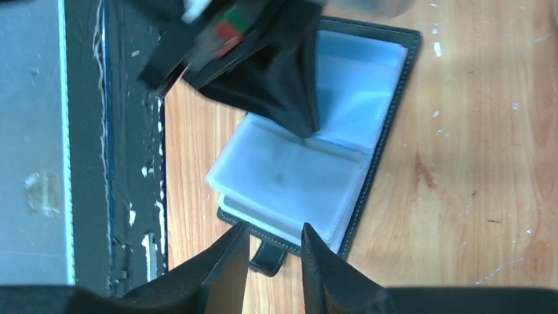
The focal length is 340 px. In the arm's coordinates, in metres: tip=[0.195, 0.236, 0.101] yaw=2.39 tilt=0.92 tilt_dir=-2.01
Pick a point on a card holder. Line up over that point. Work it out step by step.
Card holder: pixel (289, 180)
Spot straight below the gripper: (320, 215)
Error right in the picture ≈ -0.020 m
Error up in the picture ≈ 0.023 m
Picture right, in the arm's axes = (cos(yaw), sin(yaw)) = (cos(2.39), sin(2.39)) = (-0.731, 0.683)
Picture up, in the arm's axes = (-sin(yaw), cos(yaw)) = (-0.683, -0.731)
Move = error right · picture right + error up · picture up = -0.020 · (-0.731, 0.683) + 0.023 · (-0.683, -0.731) = (-0.001, -0.030) m
Goal = tip + move = (0.195, 0.236) + (-0.001, -0.030) = (0.194, 0.206) m
Length of the move = √((-0.001)² + (-0.030)²) = 0.030 m
Lined up to begin with (within 0.02 m)? 0.030 ≥ 0.02, so no
